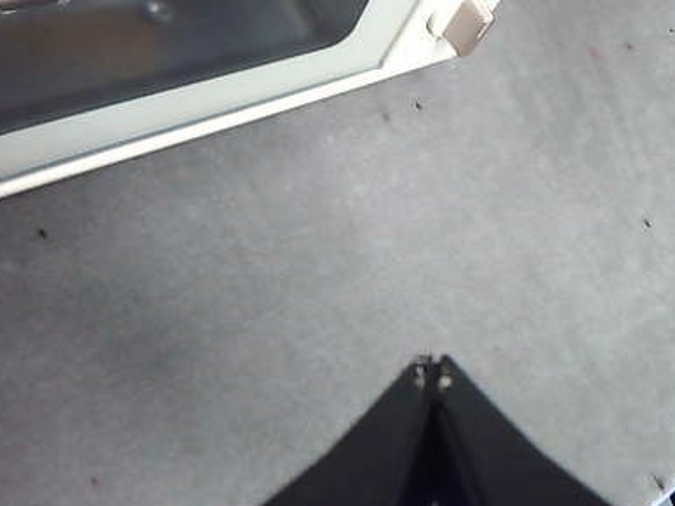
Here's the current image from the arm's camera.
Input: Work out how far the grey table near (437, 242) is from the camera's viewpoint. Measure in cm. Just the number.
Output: 43.3
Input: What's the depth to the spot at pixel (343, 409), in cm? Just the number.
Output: 37.9
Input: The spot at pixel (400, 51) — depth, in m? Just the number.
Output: 0.413
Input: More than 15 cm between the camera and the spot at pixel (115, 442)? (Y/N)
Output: Y
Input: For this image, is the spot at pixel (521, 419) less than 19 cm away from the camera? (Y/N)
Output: N
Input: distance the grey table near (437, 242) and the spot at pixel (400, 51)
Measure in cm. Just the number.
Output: 10.5
